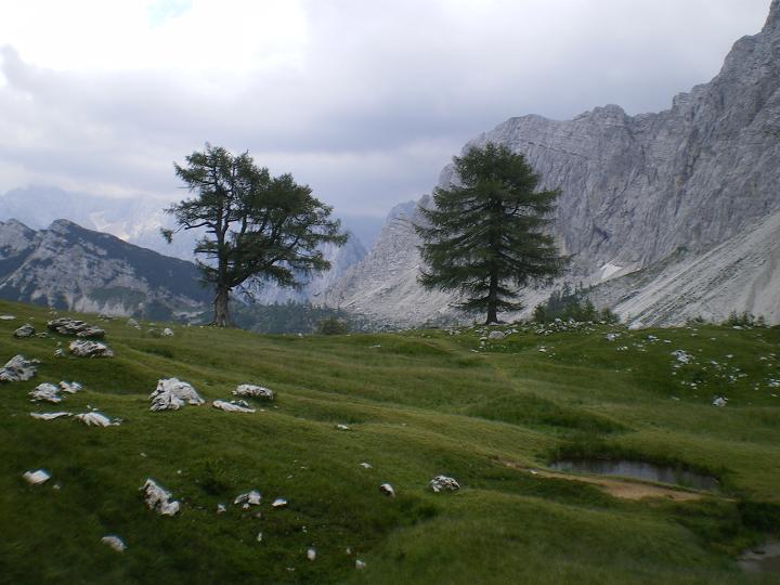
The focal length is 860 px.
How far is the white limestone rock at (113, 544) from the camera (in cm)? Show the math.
Edge pixels: (104, 536), (125, 550)
Physical size ≈ 27.4 cm
Apparent size = sqrt((125 - 104)^2 + (550 - 536)^2) = 25 px
Depth = focal length * physical size / apparent size = 860 * 27.4 / 25 = 942.6 cm
